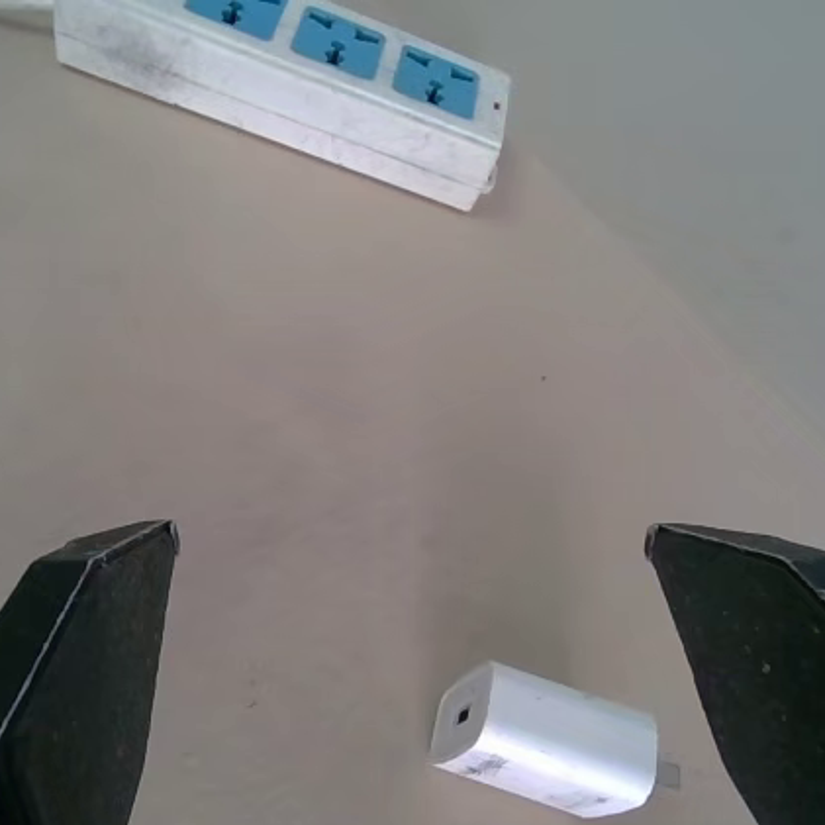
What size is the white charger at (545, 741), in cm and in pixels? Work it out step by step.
Actual size ≈ 6.0 cm
Opposite edges: (439, 705), (656, 780)
Apparent size = √((656 - 439)² + (780 - 705)²) = 230 px
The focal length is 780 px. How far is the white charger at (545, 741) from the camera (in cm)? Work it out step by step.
Distance = focal length × actual size / apparent size = 780 × 6.0 / 230 = 20.3 cm
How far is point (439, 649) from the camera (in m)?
0.236
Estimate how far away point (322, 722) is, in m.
0.214
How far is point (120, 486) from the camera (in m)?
0.229
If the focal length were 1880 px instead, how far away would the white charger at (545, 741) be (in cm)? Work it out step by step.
Distance = focal length × actual size / apparent size = 1880 × 6.0 / 230 = 49.0 cm
